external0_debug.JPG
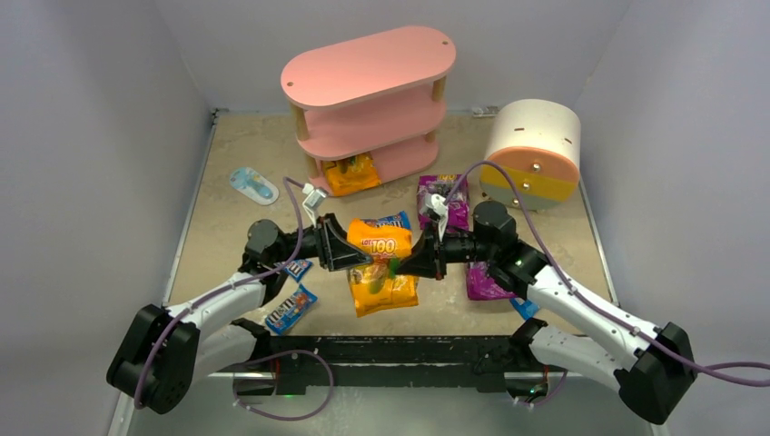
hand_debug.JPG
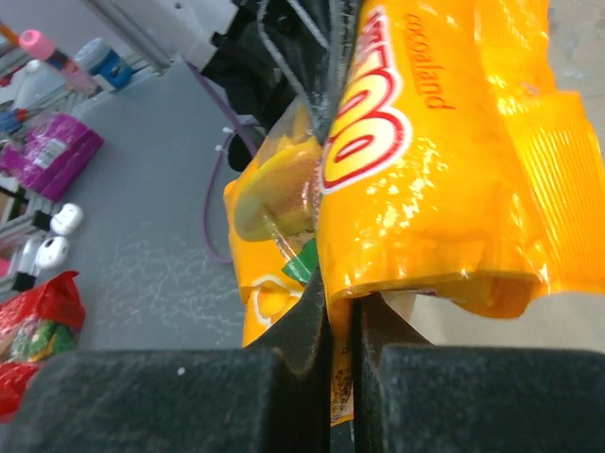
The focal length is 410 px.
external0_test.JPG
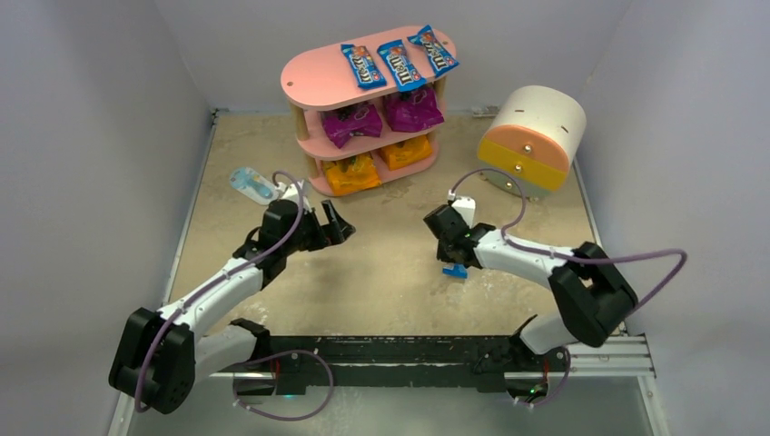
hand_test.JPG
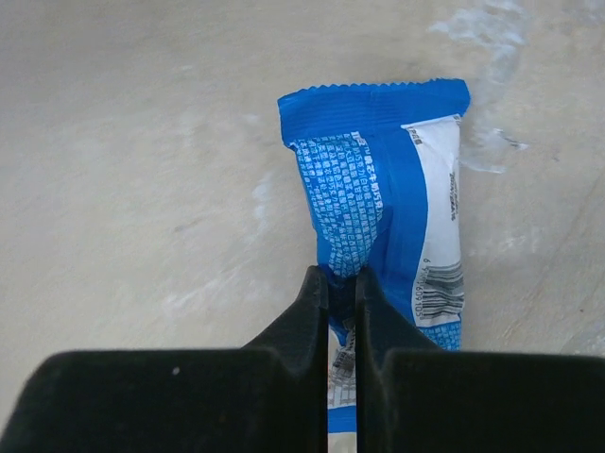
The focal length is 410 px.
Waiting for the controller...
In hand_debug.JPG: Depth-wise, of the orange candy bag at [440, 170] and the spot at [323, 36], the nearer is the orange candy bag at [440, 170].
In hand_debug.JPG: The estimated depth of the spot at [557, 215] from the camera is 3.8 in.
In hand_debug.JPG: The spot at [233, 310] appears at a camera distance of 17.4 in.
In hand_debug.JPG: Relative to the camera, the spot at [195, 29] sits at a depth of 14.8 in.
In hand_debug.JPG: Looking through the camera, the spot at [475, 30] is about 5.0 in away.
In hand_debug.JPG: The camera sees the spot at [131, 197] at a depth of 24.8 in.
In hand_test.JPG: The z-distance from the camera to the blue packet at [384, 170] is 4.7 in.
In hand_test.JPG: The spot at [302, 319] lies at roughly 3.7 in from the camera.
